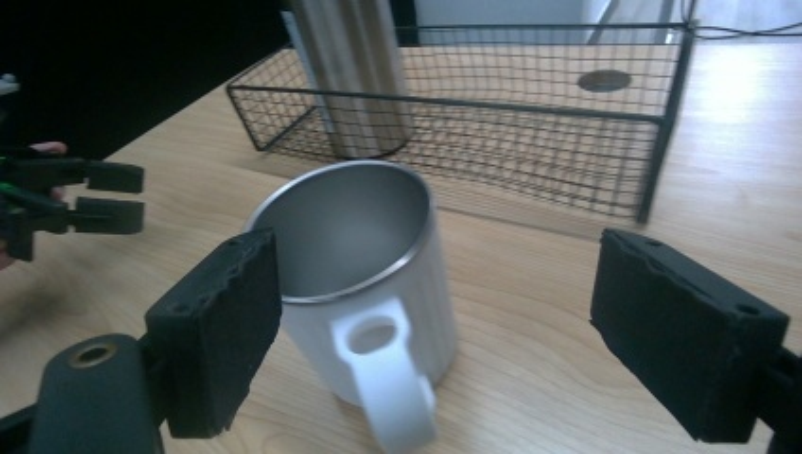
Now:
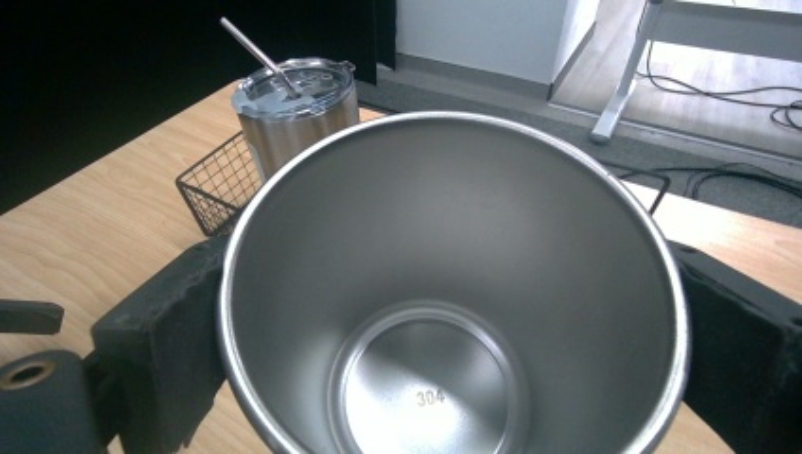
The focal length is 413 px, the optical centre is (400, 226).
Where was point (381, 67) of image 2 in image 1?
hidden
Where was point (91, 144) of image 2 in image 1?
hidden
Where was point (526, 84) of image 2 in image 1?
hidden
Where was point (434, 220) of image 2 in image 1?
out of view
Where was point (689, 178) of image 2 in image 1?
hidden
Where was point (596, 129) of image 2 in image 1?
hidden
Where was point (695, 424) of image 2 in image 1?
[778, 203]
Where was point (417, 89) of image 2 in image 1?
hidden
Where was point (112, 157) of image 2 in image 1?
[171, 122]
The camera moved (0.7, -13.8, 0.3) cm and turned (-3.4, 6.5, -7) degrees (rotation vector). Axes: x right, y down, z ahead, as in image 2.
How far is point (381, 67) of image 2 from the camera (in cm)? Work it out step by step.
Match in image 1: hidden, so can't triangulate
Depth ≈ 206.7 cm
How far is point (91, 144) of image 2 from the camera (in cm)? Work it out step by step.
Match in image 1: hidden, so can't triangulate
Depth ≈ 108.9 cm
